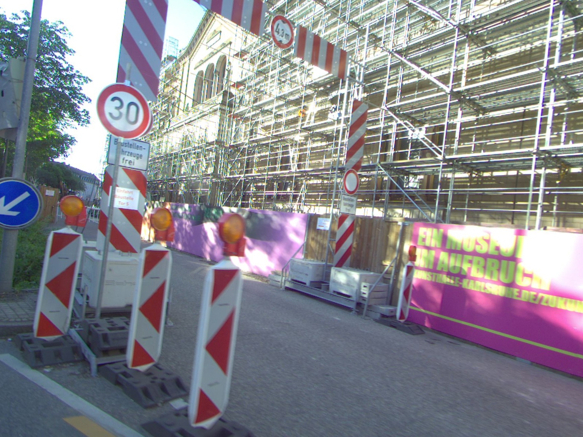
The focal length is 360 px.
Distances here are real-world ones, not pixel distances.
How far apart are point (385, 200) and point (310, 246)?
4911mm

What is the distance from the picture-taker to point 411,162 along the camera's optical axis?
1252 cm

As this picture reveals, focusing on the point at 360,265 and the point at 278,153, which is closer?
the point at 360,265

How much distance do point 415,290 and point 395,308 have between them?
0.55m

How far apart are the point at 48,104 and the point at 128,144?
17.4 m

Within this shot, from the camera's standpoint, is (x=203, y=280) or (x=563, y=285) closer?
(x=563, y=285)

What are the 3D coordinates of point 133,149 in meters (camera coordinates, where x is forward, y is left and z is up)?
(4.90, 2.17, 0.91)

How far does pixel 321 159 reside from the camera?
19.9 meters

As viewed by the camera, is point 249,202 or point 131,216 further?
point 249,202

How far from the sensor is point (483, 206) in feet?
41.9

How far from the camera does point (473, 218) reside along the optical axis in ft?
42.5

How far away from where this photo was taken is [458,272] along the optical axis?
671 centimetres

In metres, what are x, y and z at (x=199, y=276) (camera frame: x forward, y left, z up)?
(9.42, 2.44, -1.48)

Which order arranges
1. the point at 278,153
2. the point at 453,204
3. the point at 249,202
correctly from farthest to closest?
the point at 278,153, the point at 249,202, the point at 453,204

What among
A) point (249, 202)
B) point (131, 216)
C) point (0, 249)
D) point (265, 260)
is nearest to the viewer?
point (131, 216)

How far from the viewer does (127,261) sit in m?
4.64

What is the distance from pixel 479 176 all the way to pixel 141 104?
39.8 feet

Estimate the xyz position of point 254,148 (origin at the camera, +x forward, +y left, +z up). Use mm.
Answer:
(23062, 2379, 4334)

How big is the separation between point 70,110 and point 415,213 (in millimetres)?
20564

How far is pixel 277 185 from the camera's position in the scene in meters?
23.2

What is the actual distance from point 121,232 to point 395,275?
543 centimetres

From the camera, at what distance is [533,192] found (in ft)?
32.4

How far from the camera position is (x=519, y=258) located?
19.5 feet
